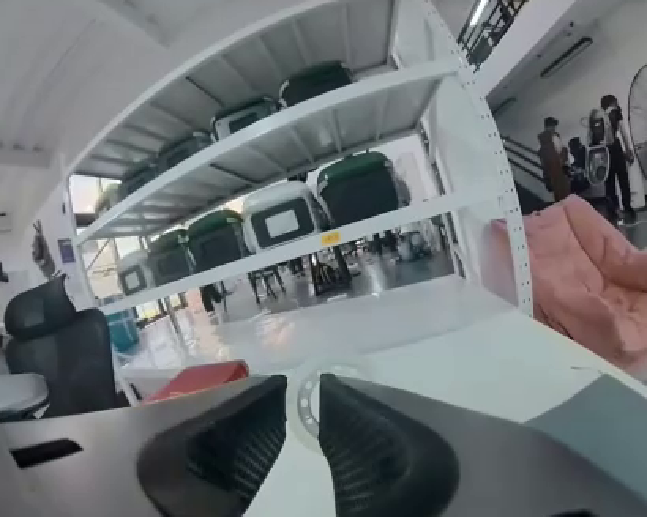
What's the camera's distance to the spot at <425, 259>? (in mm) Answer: approximately 3682mm
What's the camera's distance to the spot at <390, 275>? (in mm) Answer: approximately 3429mm
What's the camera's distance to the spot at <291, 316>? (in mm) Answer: approximately 1440mm
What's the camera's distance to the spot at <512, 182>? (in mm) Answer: approximately 645mm
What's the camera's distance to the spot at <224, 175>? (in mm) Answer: approximately 1088mm
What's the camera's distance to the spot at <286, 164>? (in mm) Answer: approximately 1254mm
